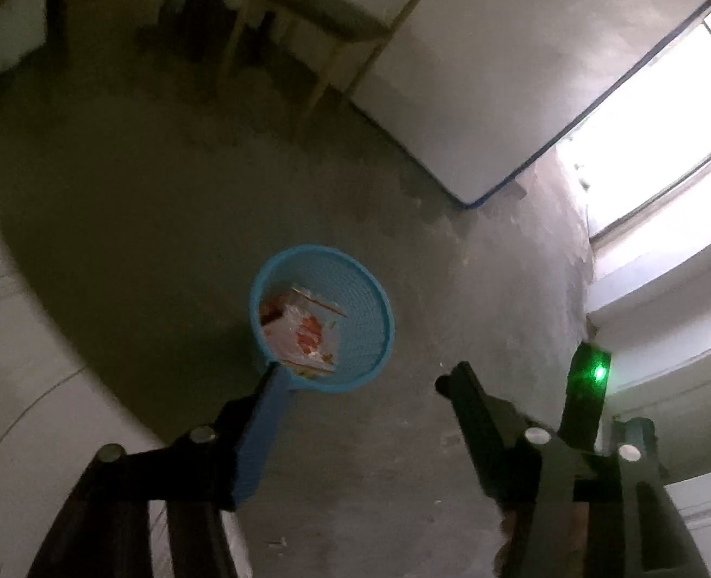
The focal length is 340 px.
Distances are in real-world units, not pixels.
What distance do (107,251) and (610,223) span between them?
288.6 centimetres

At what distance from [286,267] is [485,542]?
0.86 m

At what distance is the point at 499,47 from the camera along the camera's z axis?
784mm

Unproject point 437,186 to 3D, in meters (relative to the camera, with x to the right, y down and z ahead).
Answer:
(0.312, -0.392, 1.211)

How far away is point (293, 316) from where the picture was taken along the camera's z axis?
1.978 feet

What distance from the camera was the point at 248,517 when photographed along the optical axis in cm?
48.3

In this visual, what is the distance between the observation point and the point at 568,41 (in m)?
0.67

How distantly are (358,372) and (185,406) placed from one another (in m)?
0.32

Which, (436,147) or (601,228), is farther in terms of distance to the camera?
(601,228)

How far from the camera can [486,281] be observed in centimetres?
109.2

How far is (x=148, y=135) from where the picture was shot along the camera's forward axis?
0.71m

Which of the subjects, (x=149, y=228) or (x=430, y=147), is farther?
(x=430, y=147)

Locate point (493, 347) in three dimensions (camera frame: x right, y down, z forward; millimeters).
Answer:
(431, 183, 967)

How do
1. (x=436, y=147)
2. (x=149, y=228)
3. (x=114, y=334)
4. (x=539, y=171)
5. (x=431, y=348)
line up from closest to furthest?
(x=114, y=334) < (x=149, y=228) < (x=431, y=348) < (x=436, y=147) < (x=539, y=171)

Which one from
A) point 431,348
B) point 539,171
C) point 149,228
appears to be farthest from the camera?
point 539,171

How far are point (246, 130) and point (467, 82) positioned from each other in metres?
0.73

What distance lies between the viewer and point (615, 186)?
2227mm

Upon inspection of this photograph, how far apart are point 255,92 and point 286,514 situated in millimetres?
1214

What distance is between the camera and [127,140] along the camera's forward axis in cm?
67.1

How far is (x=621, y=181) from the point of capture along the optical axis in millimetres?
2174

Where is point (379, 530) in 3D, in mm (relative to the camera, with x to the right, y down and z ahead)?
(46, 511, 572)

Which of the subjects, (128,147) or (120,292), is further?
(128,147)

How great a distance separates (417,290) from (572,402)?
28.43 inches
